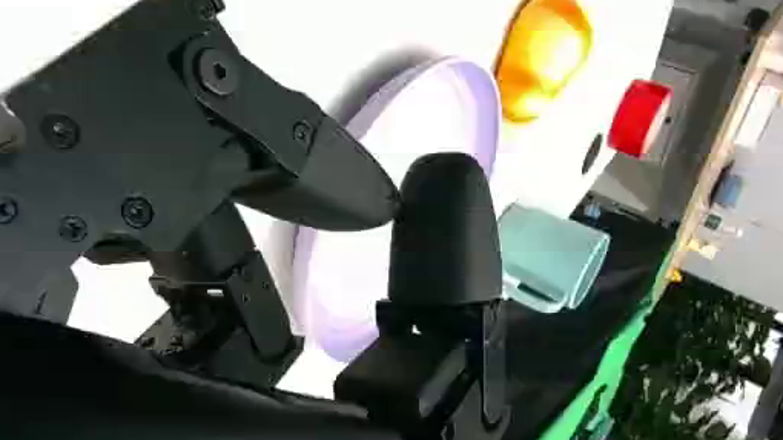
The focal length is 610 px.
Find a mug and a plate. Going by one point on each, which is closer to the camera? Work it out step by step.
Mug: pixel (555, 258), depth ≈ 55.0 cm
Plate: pixel (360, 261), depth ≈ 36.1 cm
Comparison: 36.1 < 55.0
Closer: plate
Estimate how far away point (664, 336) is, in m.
3.892
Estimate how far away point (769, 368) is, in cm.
412.6
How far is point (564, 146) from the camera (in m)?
0.642
